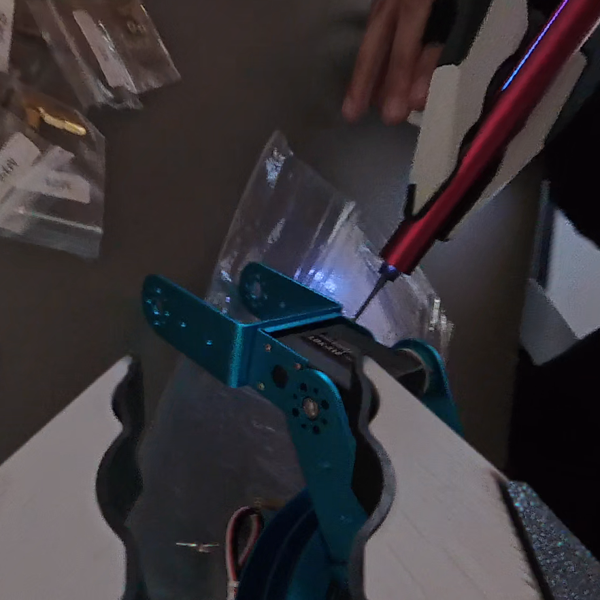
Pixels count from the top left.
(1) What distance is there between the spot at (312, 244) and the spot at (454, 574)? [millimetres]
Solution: Around 252 millimetres.
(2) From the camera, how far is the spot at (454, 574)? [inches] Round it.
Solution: Around 3 inches.
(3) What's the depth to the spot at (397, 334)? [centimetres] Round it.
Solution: Around 34 centimetres.
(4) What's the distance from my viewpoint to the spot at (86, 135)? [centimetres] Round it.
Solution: Around 24 centimetres.
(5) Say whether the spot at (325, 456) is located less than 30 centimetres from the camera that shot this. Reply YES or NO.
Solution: YES.
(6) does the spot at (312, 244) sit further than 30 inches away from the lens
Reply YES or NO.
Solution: NO.
